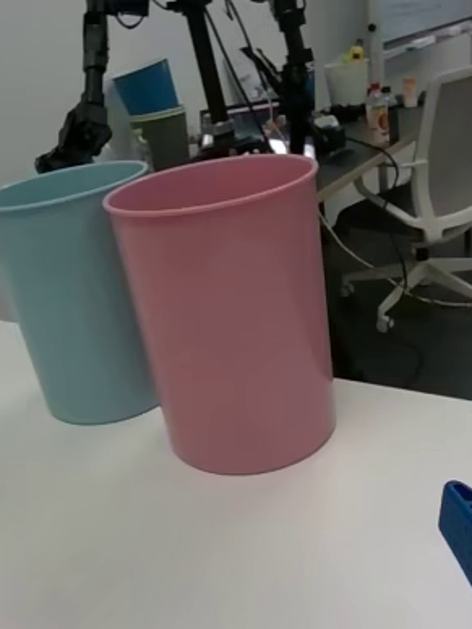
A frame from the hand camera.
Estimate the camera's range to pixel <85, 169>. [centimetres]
66.4
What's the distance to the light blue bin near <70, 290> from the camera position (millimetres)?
552
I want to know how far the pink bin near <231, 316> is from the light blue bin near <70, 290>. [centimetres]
17.9
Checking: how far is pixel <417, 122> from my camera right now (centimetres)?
242.4
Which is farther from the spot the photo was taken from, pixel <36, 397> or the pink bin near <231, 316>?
pixel <36, 397>
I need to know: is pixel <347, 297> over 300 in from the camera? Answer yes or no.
No.
